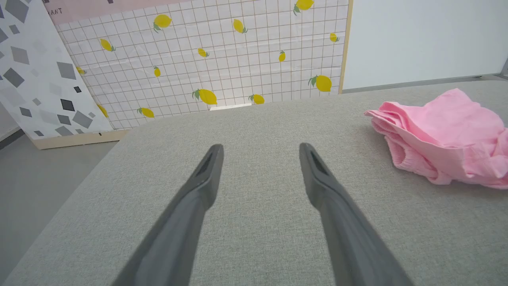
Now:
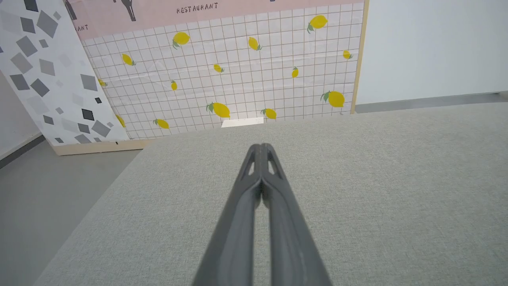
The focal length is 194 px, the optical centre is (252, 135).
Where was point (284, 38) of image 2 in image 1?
[270, 20]
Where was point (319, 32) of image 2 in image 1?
[306, 14]
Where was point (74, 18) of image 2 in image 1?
[47, 1]
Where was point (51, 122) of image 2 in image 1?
[29, 114]
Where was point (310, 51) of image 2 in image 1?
[297, 34]
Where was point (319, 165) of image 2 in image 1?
[305, 141]
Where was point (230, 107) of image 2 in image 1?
[217, 93]
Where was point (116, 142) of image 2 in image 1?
[99, 133]
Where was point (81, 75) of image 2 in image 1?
[58, 63]
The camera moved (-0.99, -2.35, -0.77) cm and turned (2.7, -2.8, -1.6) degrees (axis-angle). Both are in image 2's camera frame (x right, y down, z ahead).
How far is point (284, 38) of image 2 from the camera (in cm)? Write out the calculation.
In image 1: (270, 20)
Lens distortion: small
Corrected for the turn = (270, 20) rotated by (-2.7, 2.8, 1.6) degrees = (282, 32)
Disparity in y = 32 - 38 = -6 px, too small to triangulate
Estimated depth ≈ 84.3 cm
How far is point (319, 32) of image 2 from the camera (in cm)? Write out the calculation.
In image 1: (306, 14)
Lens distortion: small
Corrected for the turn = (306, 14) rotated by (-2.7, 2.8, 1.6) degrees = (318, 26)
Disparity in y = 26 - 32 = -6 px, too small to triangulate
Estimated depth ≈ 82.7 cm
